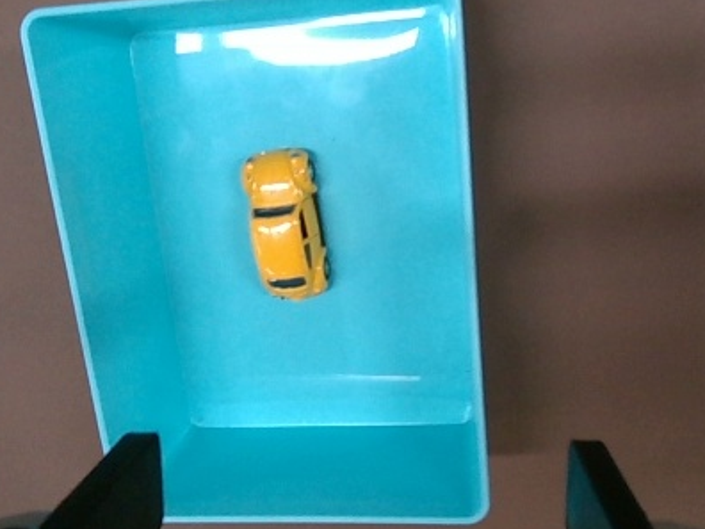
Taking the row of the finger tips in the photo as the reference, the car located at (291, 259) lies above it.
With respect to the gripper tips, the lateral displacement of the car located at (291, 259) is 69mm left.
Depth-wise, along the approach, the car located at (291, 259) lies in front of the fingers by 297mm.
